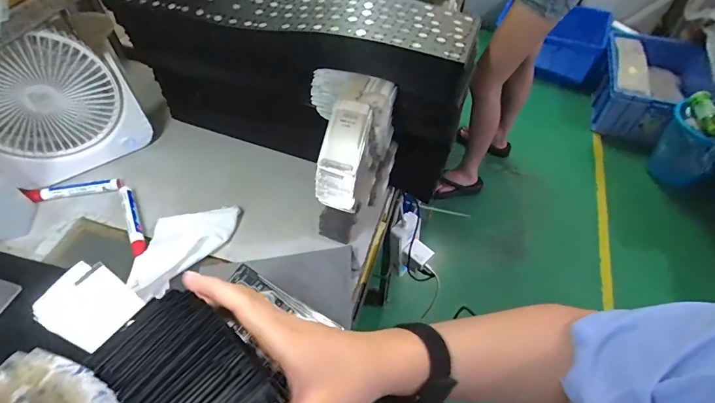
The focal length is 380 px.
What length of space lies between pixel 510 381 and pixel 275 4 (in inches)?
18.20

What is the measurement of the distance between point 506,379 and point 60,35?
612mm

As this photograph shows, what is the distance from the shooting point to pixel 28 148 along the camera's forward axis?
19.94 inches

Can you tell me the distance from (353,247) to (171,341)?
0.276m

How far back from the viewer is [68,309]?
13.11 inches

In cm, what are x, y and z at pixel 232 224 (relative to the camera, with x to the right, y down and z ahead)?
(-16.3, 3.0, 49.8)

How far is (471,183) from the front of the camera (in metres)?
1.725

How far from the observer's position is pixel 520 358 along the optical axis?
33.2cm

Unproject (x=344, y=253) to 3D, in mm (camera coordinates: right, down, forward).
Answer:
(-15, 63, 461)

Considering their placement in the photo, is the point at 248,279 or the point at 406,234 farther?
the point at 406,234

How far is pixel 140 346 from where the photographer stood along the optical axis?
0.226m

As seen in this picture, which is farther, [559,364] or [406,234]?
[406,234]

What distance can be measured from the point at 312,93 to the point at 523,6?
1108 millimetres

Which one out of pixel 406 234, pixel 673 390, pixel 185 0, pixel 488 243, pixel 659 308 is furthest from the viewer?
pixel 488 243

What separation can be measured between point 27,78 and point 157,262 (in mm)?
275

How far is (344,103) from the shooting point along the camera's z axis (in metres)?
0.397

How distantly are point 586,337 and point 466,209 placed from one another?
4.572ft

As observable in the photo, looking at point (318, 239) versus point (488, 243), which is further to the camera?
point (488, 243)

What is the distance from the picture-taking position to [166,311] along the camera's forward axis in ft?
0.778

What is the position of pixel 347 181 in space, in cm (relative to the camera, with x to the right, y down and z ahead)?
(-1.1, -2.1, 40.1)

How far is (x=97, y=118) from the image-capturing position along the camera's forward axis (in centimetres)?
53.9

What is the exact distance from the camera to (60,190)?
53.1cm

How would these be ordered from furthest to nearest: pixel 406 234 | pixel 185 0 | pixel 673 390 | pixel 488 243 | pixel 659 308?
1. pixel 488 243
2. pixel 406 234
3. pixel 185 0
4. pixel 659 308
5. pixel 673 390
